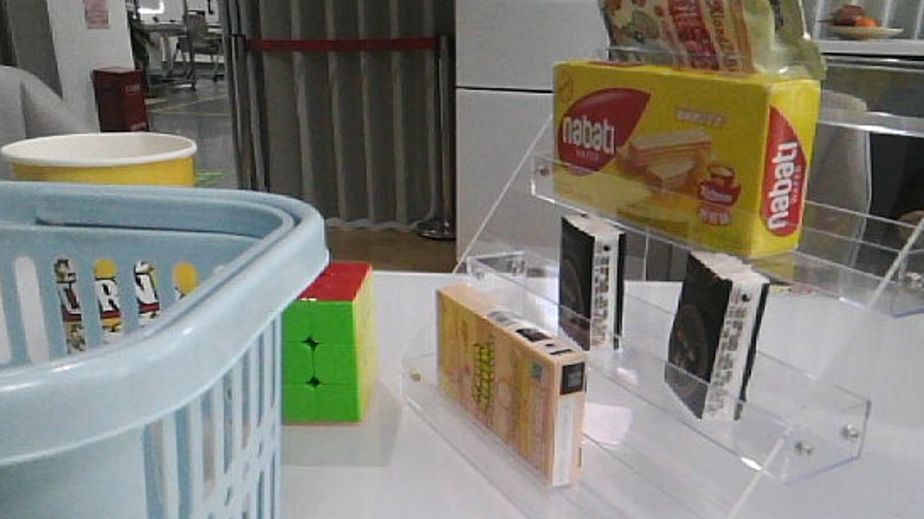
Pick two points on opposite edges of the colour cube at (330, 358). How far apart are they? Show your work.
Physical size ≈ 11.3 cm
Endpoints: (330, 265), (330, 421)
Size in pixels = 421 - 265 = 156 px
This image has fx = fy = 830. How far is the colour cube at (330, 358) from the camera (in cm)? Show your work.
Depth = focal length · physical size / size in pixels = 830 · 11.3 / 156 = 60.1 cm
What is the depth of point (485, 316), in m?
0.533
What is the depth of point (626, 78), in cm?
50.4
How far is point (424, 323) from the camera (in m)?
0.774
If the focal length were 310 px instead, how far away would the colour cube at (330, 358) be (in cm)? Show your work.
Depth = focal length · physical size / size in pixels = 310 · 11.3 / 156 = 22.5 cm
